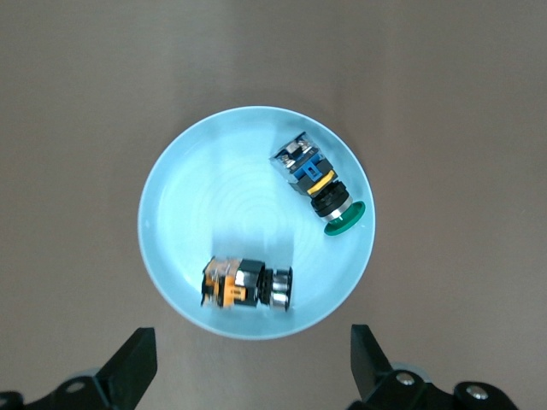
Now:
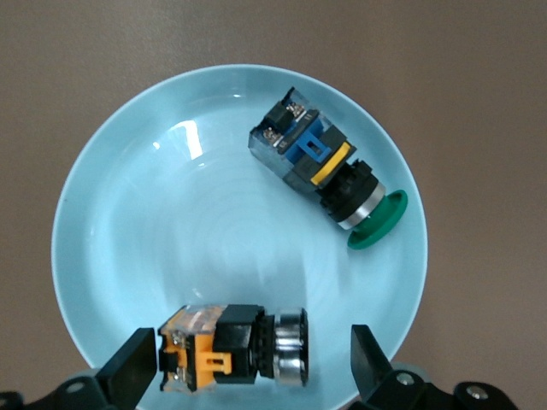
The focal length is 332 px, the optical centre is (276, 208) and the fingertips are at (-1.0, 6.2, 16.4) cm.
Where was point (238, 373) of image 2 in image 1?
[249, 300]
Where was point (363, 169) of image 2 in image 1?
[340, 187]
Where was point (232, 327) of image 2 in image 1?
[247, 274]
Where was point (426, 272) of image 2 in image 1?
[369, 256]
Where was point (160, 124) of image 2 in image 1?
[213, 136]
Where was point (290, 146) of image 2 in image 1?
[297, 169]
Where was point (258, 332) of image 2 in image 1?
[262, 278]
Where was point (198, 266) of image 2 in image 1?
[226, 231]
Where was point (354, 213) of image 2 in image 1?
[330, 213]
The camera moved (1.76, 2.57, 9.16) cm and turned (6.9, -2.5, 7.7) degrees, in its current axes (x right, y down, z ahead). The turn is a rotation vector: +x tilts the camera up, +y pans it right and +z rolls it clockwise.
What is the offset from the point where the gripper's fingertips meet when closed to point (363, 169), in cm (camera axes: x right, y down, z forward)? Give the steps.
In image 1: (340, 187)
Lens distortion: small
With the camera's turn undone = (340, 187) rotated by (-6.9, 2.5, -7.7) degrees = (354, 217)
Disparity in y = 217 - 169 = 48 px
Pixels from centre = 217 - 208 = 9 px
Depth = (focal length · move down - pixels from centre · move ahead) / disparity = (332 · 2.57 - 9 · 9.16) / 48 = (853.24 - 82.44) / 48 = 770.8 / 48 = 16.1 cm
Right of the camera = (x - centre x) · depth / focal length = (363 - 276) · 16.1 / 332 = 4.2 cm
Down from the camera = (y - centre y) · depth / focal length = (169 - 208) · 16.1 / 332 = -1.9 cm
Offset = (right, down, depth) - fingertips = (4.2, -1.9, 16.1) - (-1.0, 6.2, 16.4) = (5.2, -8.1, -0.3) cm
Between the fingers? no
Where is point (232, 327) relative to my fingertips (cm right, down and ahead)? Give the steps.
In image 1: (247, 274)
Lens distortion: small
With the camera's turn undone = (247, 274) rotated by (-6.9, 2.5, -7.7) degrees = (273, 319)
Disparity in x = 273 - 232 = 41 px
Pixels from centre = 273 - 276 = -3 px
Depth = (focal length · move right - pixels from centre · move ahead) / disparity = (332 · 1.76 - (-3) · 9.16) / 41 = (584.32 - (-27.48)) / 41 = 611.8 / 41 = 14.9 cm
Right of the camera = (x - centre x) · depth / focal length = (232 - 276) · 14.9 / 332 = -2.0 cm
Down from the camera = (y - centre y) · depth / focal length = (327 - 208) · 14.9 / 332 = 5.3 cm
Offset = (right, down, depth) - fingertips = (-2.0, 5.3, 14.9) - (-1.0, 6.2, 16.4) = (-1.0, -0.9, -1.5) cm
Between the fingers? yes
